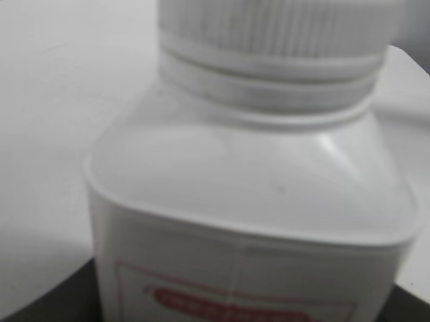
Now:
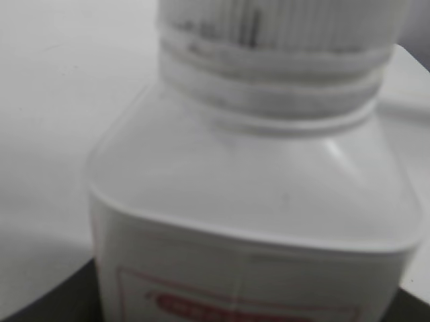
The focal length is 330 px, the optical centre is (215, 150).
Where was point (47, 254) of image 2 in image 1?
[51, 259]
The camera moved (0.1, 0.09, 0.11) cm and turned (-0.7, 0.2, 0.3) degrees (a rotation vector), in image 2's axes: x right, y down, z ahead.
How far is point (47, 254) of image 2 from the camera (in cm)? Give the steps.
Match in image 1: (51, 259)
Lens distortion: small
Without the rotation = (51, 259) rotated by (0.7, -0.2, -0.3) degrees = (51, 256)
Parallax in x = 51 - 47 = 4 px, too small to triangulate
Depth ≈ 14.6 cm
